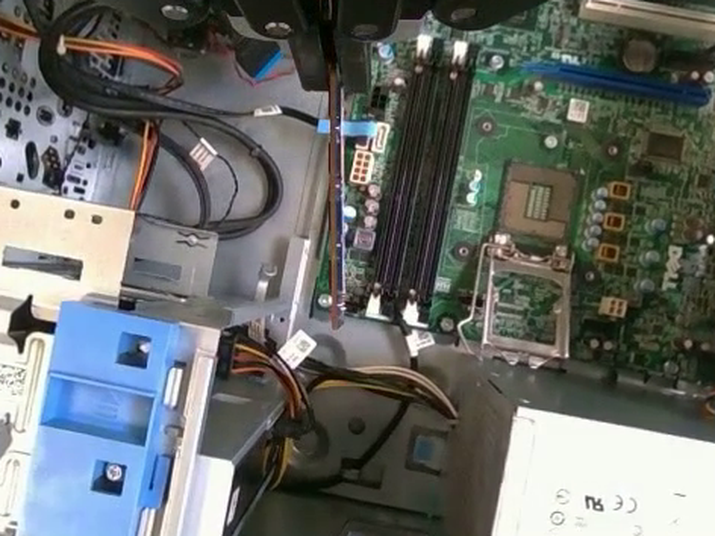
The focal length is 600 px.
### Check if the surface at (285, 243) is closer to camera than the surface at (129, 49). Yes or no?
no

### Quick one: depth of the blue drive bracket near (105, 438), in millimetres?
202 mm.

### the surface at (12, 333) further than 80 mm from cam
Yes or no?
yes

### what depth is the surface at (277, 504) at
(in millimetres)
Maybe 318 mm.

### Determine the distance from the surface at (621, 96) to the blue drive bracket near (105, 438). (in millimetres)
The distance is about 320 mm.

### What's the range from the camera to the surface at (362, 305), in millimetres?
Looks like 346 mm.

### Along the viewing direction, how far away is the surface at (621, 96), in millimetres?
Somewhere near 344 mm.

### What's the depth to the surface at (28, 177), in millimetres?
That's 311 mm.

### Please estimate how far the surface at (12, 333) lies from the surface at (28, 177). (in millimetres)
134 mm or so.

